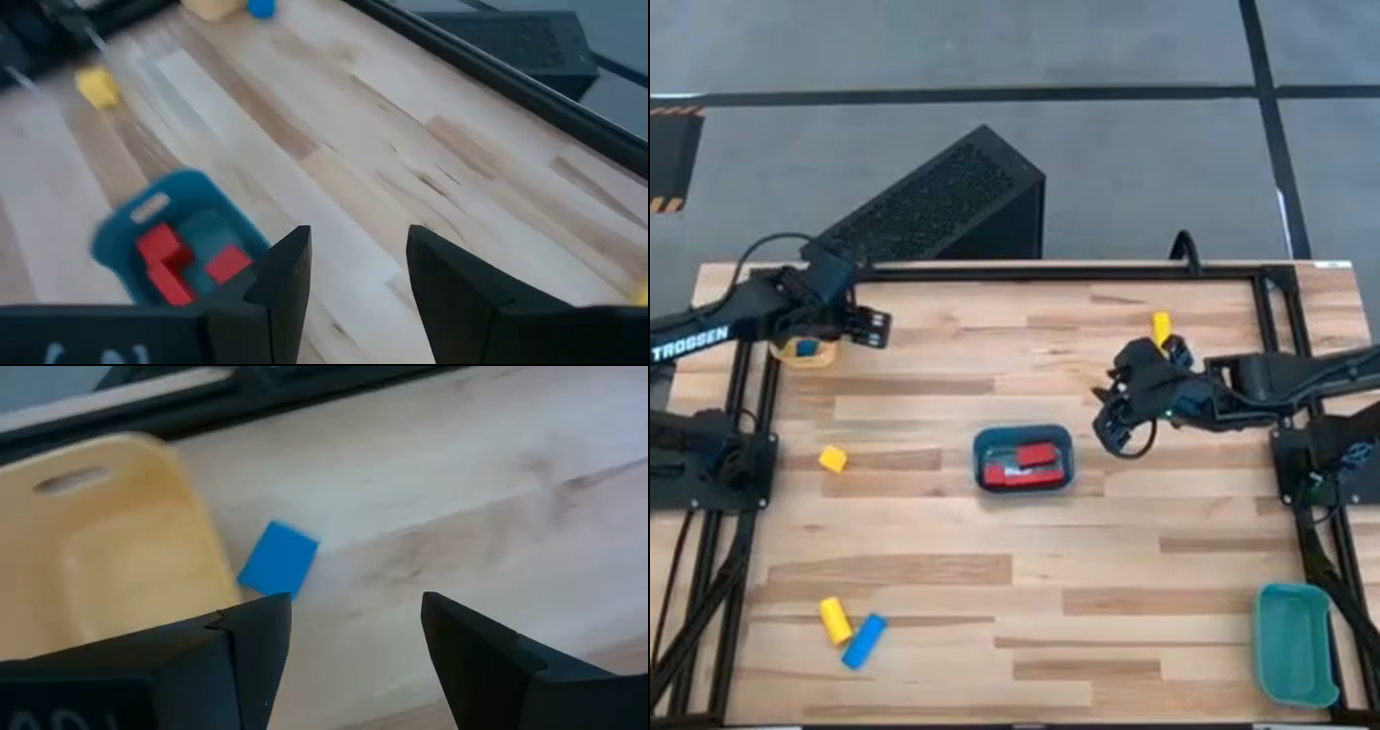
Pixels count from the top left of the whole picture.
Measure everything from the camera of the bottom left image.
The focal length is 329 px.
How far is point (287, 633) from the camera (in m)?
0.10
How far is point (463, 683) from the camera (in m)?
0.08
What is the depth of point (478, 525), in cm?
20.6
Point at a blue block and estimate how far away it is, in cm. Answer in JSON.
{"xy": [278, 561], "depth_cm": 18.4}
